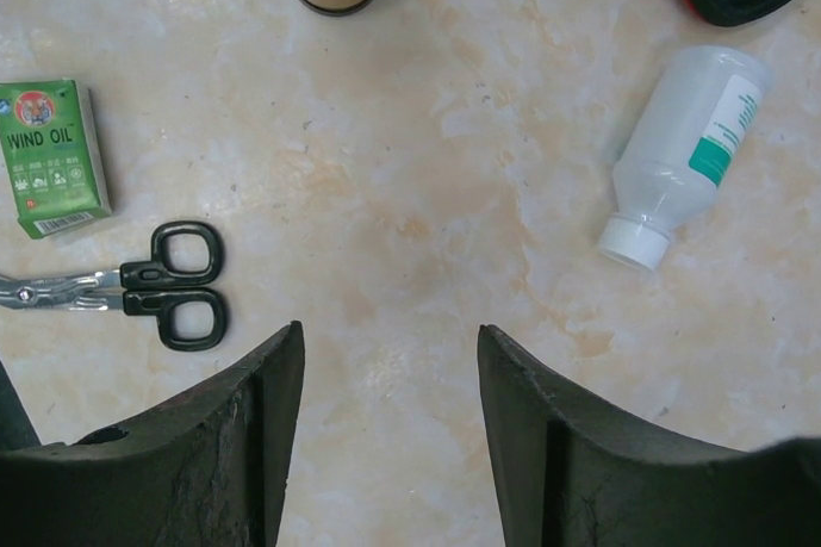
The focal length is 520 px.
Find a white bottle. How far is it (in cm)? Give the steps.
Position in the image: (714, 85)
Opposite edges: (625, 262), (731, 49)
Size in pixels = sqrt((731 - 625)**2 + (262 - 49)**2) = 238 px
Real size ~ 10.1 cm
Depth = focal length * real size / size in pixels = 520 * 10.1 / 238 = 22.1 cm
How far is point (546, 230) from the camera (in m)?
0.26
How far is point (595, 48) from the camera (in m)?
0.26
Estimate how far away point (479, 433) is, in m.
0.27
